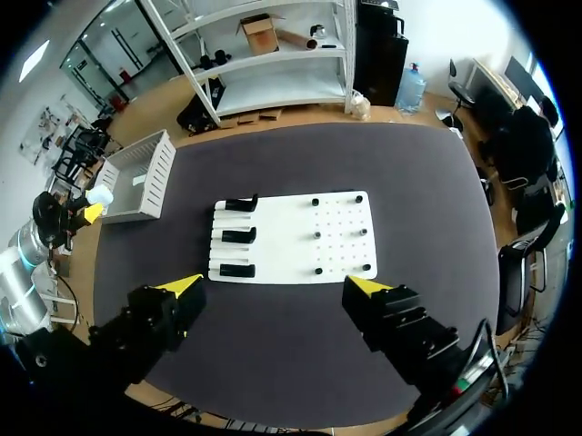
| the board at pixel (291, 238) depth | 32.7 cm. |
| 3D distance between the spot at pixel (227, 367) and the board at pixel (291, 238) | 28.1 cm. |
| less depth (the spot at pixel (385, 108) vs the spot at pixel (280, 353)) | The spot at pixel (280, 353). |
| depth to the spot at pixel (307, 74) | 143.6 cm. |
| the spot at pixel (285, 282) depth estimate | 30.2 cm. |
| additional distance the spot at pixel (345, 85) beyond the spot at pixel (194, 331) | 97.4 cm. |
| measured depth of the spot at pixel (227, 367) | 26.2 cm. |
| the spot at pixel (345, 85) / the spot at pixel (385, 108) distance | 41.8 cm. |
